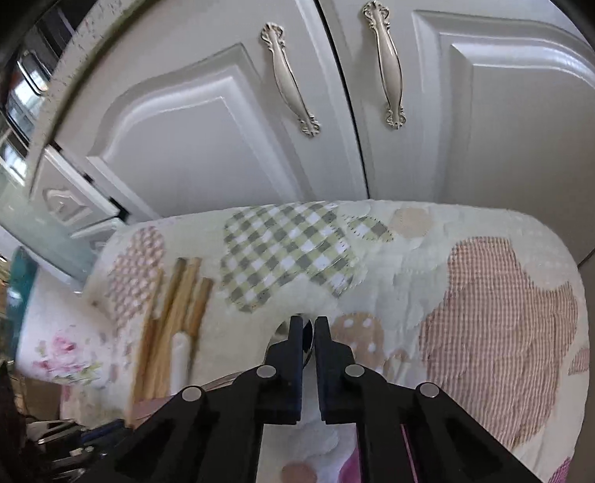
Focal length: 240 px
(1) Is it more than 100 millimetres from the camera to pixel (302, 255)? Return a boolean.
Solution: true
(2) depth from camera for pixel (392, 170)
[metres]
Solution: about 0.215 metres
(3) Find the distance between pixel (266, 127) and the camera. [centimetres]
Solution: about 20.5 centimetres
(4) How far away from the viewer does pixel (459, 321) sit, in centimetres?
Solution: about 10.3 centimetres
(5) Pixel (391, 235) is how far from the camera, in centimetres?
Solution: about 14.3 centimetres
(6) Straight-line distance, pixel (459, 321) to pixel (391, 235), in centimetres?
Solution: about 6.8 centimetres
